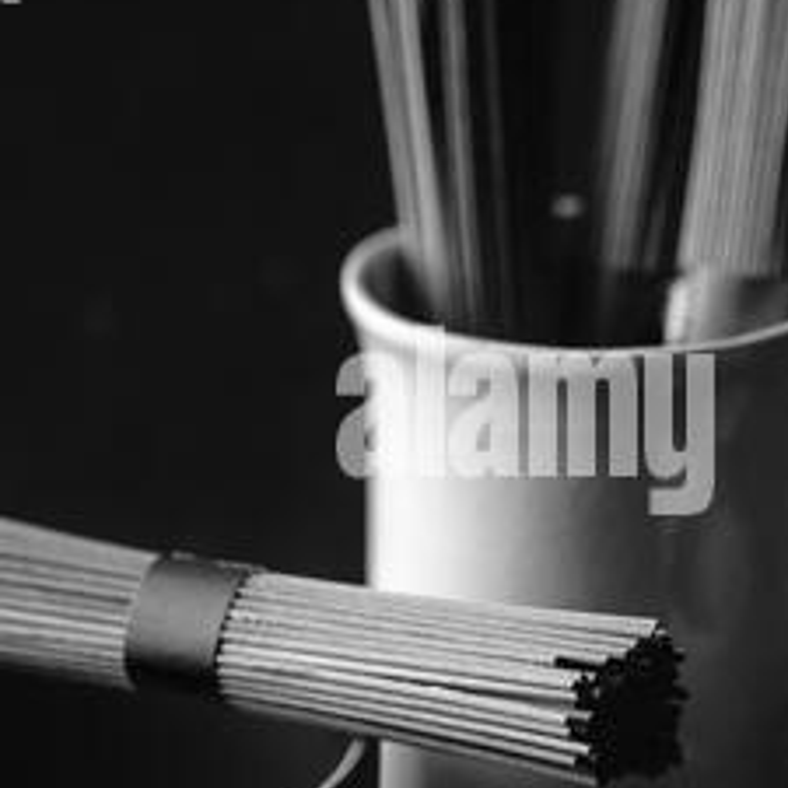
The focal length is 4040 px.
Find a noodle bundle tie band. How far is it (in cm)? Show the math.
Pixel: (180, 621)
Edges: (145, 688), (208, 562)
Span in the image = sqrt((208 - 145)^2 + (688 - 562)^2) = 141 px
Physical span: about 2.9 cm
Distance from the camera = focal length * physical span / span in the image = 4040 * 2.9 / 141 = 83.1 cm
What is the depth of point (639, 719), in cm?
79.8
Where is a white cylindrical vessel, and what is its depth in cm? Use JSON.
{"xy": [604, 551], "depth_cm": 86.6}
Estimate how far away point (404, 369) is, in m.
0.87
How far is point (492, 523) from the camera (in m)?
0.87
